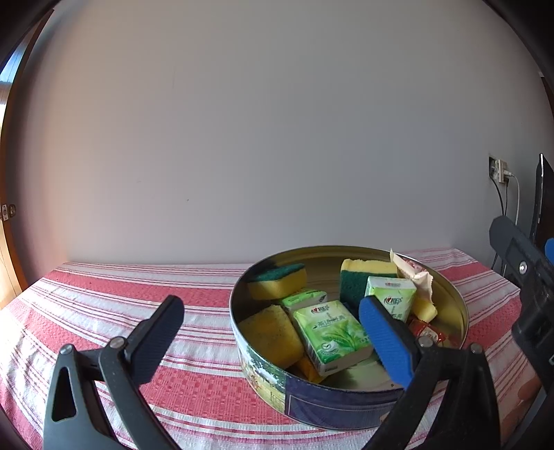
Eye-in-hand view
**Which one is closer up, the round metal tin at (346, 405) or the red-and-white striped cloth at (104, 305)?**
the round metal tin

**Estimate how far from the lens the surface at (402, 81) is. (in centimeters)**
I'd estimate 32.1 cm.

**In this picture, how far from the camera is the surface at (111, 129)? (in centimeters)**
That's 34.4 cm.

